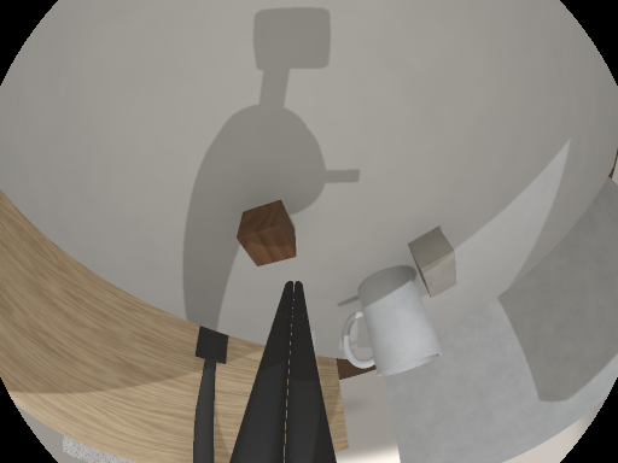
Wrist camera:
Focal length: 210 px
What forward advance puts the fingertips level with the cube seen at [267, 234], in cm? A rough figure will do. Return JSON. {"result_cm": 4}
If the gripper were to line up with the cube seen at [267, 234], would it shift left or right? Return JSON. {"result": "left"}
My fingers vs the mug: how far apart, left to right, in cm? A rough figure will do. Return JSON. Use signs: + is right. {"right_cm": 9}
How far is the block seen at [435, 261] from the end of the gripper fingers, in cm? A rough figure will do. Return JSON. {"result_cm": 14}
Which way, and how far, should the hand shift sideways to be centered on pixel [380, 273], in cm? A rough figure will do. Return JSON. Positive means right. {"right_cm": 9}
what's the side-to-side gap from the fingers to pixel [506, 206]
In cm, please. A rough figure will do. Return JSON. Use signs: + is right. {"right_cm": 26}
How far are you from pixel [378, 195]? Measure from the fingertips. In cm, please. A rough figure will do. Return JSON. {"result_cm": 10}
